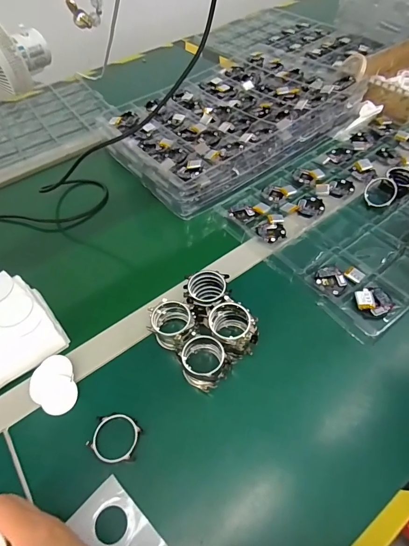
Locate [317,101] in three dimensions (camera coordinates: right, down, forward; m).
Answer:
(0.205, -0.311, 0.636)

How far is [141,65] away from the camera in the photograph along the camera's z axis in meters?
0.939

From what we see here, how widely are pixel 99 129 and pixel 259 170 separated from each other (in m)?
0.321

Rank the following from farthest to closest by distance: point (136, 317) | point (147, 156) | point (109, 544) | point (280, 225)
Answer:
point (147, 156) → point (280, 225) → point (136, 317) → point (109, 544)

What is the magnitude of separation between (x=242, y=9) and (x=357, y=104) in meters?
0.872

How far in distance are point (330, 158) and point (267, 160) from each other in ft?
0.385

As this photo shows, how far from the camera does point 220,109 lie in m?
0.681

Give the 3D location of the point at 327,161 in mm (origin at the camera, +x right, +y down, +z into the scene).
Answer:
(218, -198, 620)

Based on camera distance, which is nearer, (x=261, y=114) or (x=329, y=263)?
(x=329, y=263)

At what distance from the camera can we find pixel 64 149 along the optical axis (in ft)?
2.291

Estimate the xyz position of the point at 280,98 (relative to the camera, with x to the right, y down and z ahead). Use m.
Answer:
(0.146, -0.336, 0.676)

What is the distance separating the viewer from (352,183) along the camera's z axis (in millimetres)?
577

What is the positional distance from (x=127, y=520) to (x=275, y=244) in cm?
36.8

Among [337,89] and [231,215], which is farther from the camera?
[337,89]

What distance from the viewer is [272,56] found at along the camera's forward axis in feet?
2.566

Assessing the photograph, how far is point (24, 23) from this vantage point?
101.1 centimetres

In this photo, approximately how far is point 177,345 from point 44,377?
158mm

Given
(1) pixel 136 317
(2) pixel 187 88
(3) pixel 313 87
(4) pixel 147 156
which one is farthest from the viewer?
(2) pixel 187 88

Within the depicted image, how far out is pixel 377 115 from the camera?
690 mm

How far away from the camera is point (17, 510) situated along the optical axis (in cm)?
26.7

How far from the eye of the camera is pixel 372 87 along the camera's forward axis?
2.270ft

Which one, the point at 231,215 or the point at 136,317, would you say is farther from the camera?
the point at 231,215

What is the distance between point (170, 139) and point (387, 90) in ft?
1.422
